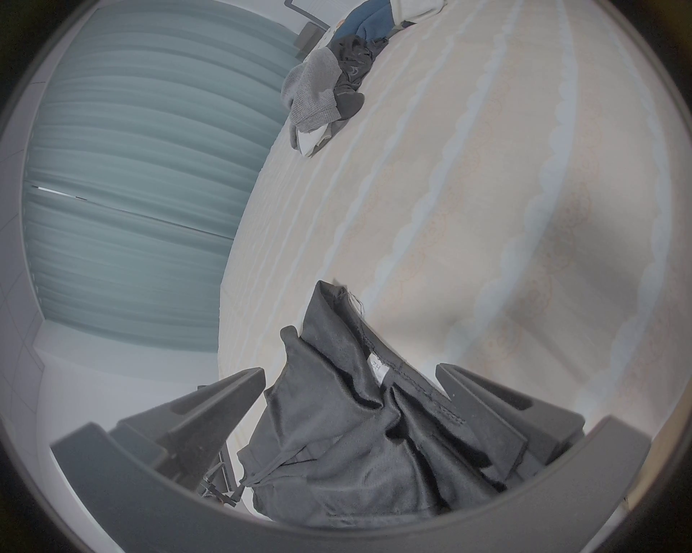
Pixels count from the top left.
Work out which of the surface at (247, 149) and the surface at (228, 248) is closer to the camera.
surface at (247, 149)
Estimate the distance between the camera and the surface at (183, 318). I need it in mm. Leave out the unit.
1584
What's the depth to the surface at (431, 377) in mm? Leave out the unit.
102
